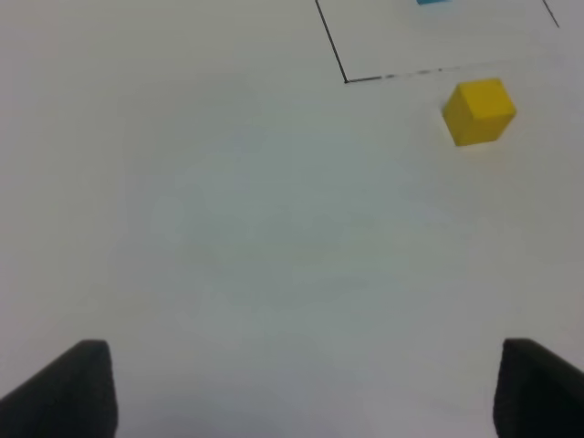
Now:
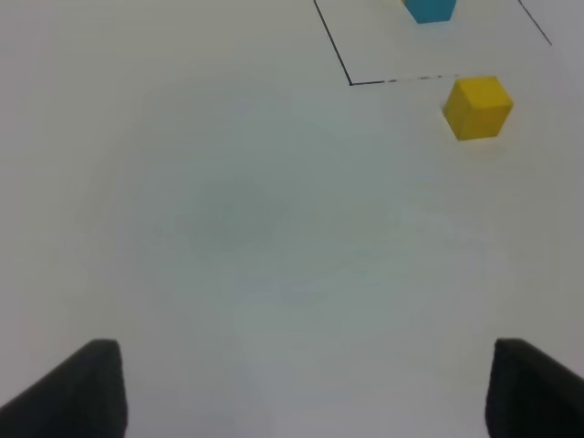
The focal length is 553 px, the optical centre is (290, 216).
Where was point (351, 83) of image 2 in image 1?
[346, 80]
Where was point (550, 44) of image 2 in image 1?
[556, 27]
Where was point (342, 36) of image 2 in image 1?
[337, 23]
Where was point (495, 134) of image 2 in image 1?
[496, 138]
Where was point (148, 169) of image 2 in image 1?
[137, 189]
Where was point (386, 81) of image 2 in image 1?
[383, 77]
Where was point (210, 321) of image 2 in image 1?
[209, 360]
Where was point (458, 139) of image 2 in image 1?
[457, 144]
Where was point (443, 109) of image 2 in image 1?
[441, 109]
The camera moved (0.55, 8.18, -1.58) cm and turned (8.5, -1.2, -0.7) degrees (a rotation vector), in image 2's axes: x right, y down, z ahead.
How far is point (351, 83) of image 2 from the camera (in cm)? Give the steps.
Match in image 1: (346, 80)
Lens distortion: small
Corrected for the turn = (346, 80) rotated by (-8.5, 1.2, 0.7) degrees = (357, 165)
Disparity in y = 165 − 83 = 82 px
Pixels from centre = 165 − 216 = -51 px
Depth = (focal length × move down − pixels from centre × move ahead) ÷ disparity = (553 × 8.18 − (-51) × (-1.58)) ÷ 82 = (4523.54 − 80.58) ÷ 82 = 4442.96 ÷ 82 = 54.2 cm
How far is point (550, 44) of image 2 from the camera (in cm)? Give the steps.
Match in image 1: (556, 27)
Lens distortion: small
Corrected for the turn = (556, 27) rotated by (-8.5, 1.2, 0.7) degrees = (562, 117)
Disparity in y = 117 − 44 = 73 px
Pixels from centre = 117 − 216 = -99 px
Depth = (focal length × move down − pixels from centre × move ahead) ÷ disparity = (553 × 8.18 − (-99) × (-1.58)) ÷ 73 = (4523.54 − 156.42) ÷ 73 = 4367.12 ÷ 73 = 59.8 cm
